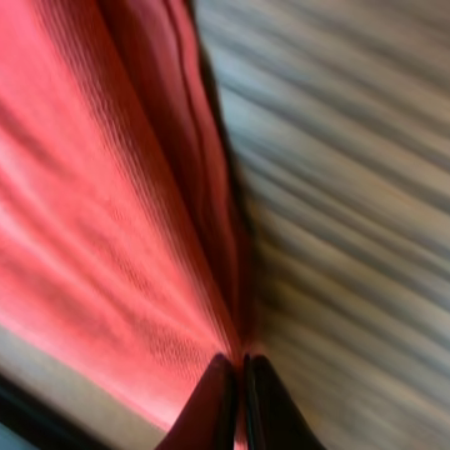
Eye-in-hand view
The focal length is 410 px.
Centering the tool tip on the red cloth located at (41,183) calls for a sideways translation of 51mm to the left.
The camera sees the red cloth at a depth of 99mm.
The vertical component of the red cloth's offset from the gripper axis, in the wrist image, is 39mm up.
